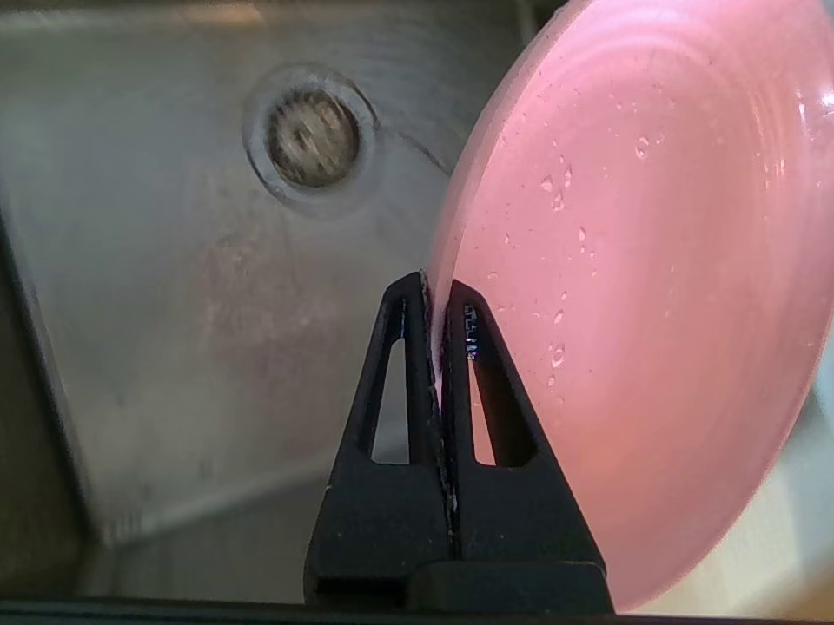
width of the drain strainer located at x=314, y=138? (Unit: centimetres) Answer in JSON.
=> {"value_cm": 8.3}
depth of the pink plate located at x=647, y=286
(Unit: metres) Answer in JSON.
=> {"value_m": 0.193}
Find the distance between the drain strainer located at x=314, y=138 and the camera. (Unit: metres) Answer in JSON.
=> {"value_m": 0.486}
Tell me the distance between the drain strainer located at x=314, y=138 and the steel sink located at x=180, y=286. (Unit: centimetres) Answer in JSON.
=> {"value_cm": 16.8}
